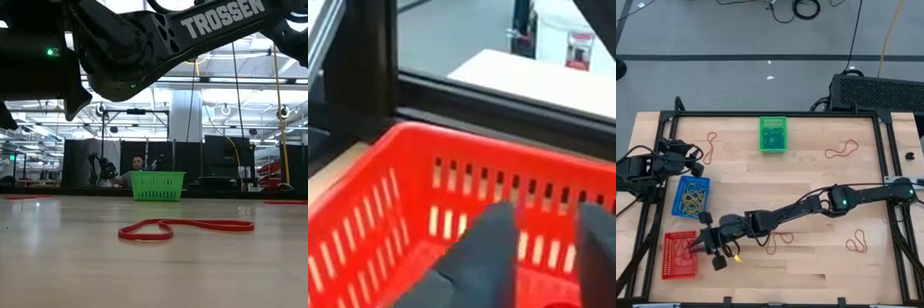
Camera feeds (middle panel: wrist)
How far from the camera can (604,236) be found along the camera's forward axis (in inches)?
3.45

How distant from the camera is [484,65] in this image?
43.1cm

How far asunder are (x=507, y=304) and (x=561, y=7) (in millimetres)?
1852

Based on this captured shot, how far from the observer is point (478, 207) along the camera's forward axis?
0.747 ft

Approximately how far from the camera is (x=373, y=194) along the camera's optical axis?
20.5 centimetres

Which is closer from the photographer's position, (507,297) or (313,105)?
(507,297)

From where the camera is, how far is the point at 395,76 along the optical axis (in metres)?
0.31

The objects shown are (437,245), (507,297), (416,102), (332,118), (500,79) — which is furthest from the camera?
(500,79)

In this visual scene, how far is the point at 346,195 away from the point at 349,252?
2.0 cm

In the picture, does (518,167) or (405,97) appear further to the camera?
(405,97)

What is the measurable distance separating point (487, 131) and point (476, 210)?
0.10 metres

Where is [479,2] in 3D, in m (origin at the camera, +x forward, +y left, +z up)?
(3.202, -0.114, 0.935)

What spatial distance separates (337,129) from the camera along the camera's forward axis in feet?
1.04

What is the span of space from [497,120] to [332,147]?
0.10m

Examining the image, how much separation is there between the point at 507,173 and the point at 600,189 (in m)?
0.04

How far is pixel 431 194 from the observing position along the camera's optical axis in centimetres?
23.2

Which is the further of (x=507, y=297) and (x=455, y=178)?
(x=455, y=178)

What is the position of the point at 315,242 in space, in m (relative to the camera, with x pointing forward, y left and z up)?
(0.174, 0.047, -0.028)

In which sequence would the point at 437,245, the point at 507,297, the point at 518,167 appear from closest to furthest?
the point at 507,297, the point at 518,167, the point at 437,245

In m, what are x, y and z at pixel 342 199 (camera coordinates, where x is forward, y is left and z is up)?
(0.187, 0.041, -0.016)

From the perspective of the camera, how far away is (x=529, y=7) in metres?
2.36

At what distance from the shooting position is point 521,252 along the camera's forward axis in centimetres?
22.8

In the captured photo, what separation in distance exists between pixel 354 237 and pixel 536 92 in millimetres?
235
